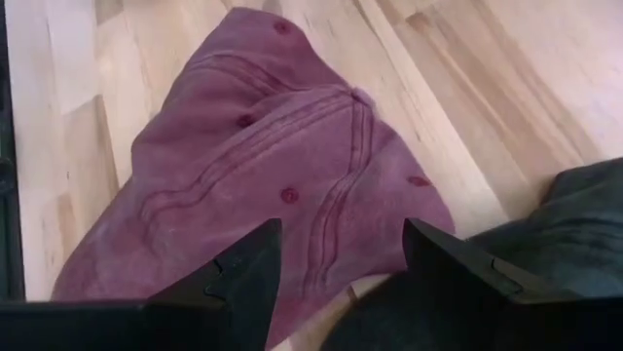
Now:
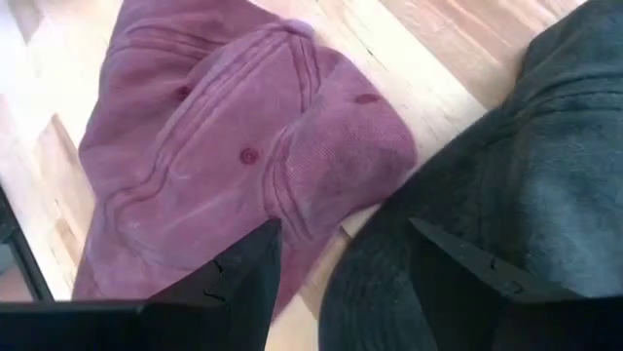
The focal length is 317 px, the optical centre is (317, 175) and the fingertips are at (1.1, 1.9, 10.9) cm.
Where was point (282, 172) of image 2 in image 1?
[334, 223]
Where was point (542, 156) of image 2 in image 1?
[564, 279]
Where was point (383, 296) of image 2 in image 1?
out of view
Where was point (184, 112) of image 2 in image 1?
[245, 139]
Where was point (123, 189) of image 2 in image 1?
[165, 191]
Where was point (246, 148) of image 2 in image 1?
[289, 188]
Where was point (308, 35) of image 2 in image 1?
[370, 107]
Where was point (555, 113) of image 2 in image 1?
[580, 245]
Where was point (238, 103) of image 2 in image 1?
[294, 146]
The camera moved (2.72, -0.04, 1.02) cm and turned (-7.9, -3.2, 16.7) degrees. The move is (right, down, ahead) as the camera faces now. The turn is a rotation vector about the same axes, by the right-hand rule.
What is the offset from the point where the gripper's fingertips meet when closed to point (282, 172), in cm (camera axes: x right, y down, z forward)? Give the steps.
Same point in image 1: (334, 223)
Lens distortion: small
Without the rotation = (334, 223) rotated by (7.9, 3.2, -16.7) degrees = (358, 170)
Parallax in x = 358 − 282 = 76 px
Pixels from centre = 358 − 317 = 41 px
Depth = (focal length × move right − pixels from centre × move ahead) / parallax = (317 × 2.72 − 41 × 1.02) / 76 = (862.24 − 41.82) / 76 = 820.42 / 76 = 10.8 cm
Right of the camera = (x − centre x) × depth / focal length = (282 − 317) × 10.8 / 317 = -1.2 cm
Down from the camera = (y − centre y) × depth / focal length = (172 − 175) × 10.8 / 317 = -0.1 cm
From the fingertips = (right, down, depth) − fingertips = (-1.2, -0.1, 10.8) − (1.1, 1.9, 10.9) = (-2.3, -2.0, -0.1) cm
Would the fingertips close on that exact spot? no
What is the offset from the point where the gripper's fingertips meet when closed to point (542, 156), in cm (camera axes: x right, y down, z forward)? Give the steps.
Same point in image 1: (564, 279)
Lens distortion: small
Without the rotation = (564, 279) rotated by (7.9, 3.2, -16.7) degrees = (602, 158)
Parallax in x = 602 − 542 = 60 px
Pixels from centre = 602 − 317 = 285 px
Depth = (focal length × move right − pixels from centre × move ahead) / parallax = (317 × 2.72 − 285 × 1.02) / 60 = (862.24 − 290.7) / 60 = 571.54 / 60 = 9.5 cm
Right of the camera = (x − centre x) × depth / focal length = (542 − 317) × 9.5 / 317 = 6.7 cm
Down from the camera = (y − centre y) × depth / focal length = (156 − 175) × 9.5 / 317 = -0.6 cm
From the fingertips = (right, down, depth) − fingertips = (6.7, -0.6, 9.5) − (1.1, 1.9, 10.9) = (5.6, -2.5, -1.4) cm
Would the fingertips close on that exact spot? no
